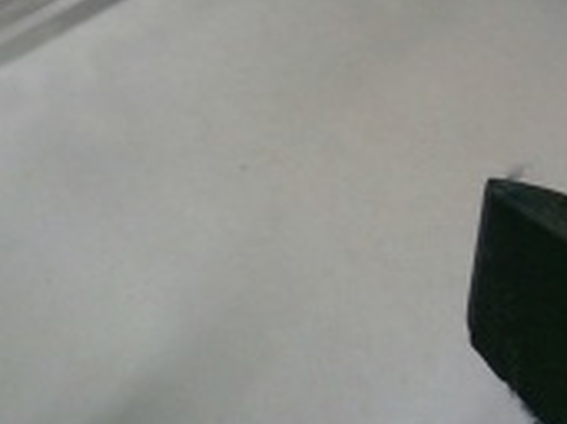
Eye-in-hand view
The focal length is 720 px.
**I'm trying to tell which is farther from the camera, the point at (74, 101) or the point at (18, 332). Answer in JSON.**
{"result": "point at (74, 101)"}

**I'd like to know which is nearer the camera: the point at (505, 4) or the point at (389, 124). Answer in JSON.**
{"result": "point at (389, 124)"}

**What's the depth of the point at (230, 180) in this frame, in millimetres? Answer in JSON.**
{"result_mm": 192}

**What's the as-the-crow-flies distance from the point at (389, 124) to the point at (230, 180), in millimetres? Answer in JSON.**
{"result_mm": 57}

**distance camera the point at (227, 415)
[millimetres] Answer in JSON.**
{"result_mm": 152}

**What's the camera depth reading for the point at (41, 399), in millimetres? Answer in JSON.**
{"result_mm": 143}

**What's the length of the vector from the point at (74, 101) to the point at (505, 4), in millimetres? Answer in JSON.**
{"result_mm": 168}

